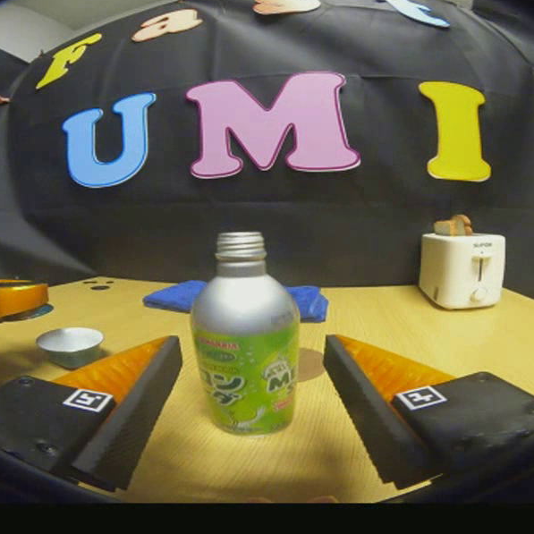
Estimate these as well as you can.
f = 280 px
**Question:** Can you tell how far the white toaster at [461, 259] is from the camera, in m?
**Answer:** 0.378 m

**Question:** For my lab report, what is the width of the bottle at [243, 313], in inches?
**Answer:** 2.4 in

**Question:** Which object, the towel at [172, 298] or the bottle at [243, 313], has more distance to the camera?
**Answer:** the towel

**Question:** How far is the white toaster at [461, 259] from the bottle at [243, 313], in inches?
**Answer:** 16.7 in

